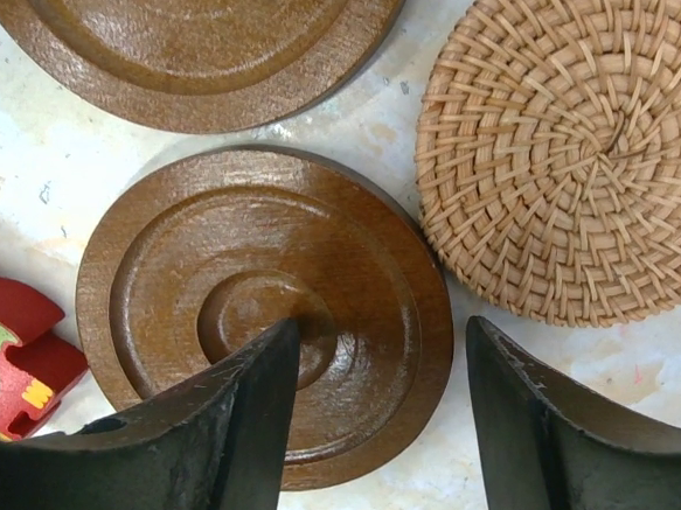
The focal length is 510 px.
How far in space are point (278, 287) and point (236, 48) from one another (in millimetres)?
63

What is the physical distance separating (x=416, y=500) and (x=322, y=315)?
80mm

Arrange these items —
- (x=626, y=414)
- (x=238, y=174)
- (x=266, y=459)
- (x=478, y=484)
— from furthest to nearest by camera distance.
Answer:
(x=478, y=484) > (x=238, y=174) > (x=266, y=459) > (x=626, y=414)

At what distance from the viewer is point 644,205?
123mm

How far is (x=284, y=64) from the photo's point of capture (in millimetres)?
122

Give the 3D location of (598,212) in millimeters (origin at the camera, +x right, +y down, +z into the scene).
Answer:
(68, -11, 125)

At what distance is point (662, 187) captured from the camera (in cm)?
12.1

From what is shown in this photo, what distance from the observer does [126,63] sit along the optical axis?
129 mm

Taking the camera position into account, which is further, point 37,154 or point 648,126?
point 37,154

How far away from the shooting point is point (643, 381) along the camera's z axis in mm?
146

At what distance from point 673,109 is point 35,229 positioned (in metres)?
0.180

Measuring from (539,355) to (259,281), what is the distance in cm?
8.6

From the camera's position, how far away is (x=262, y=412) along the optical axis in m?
0.104

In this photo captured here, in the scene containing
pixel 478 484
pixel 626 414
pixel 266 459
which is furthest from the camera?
pixel 478 484

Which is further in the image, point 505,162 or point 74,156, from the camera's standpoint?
point 74,156

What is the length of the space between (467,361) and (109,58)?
12.3 centimetres

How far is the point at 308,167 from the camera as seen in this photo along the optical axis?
5.19 inches

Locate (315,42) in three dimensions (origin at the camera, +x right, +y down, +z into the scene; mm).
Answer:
(-5, -50, 120)

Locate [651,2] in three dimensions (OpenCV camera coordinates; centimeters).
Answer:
(7.3, -5.9, 11.0)

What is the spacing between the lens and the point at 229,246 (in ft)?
0.466

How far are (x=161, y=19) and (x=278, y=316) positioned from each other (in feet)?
0.269

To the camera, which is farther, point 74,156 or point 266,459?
point 74,156

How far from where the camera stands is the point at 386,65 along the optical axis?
0.129m
